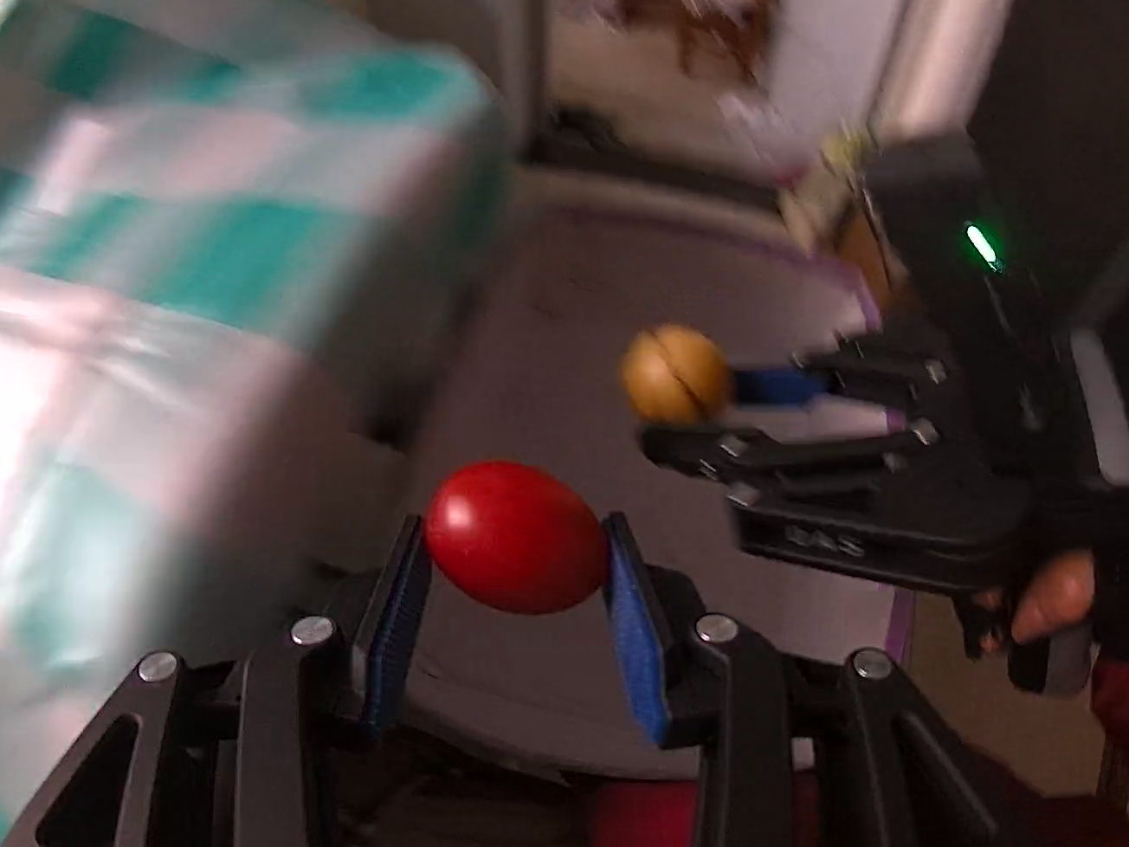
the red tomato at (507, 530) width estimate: 40mm.
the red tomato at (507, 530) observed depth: 101mm.
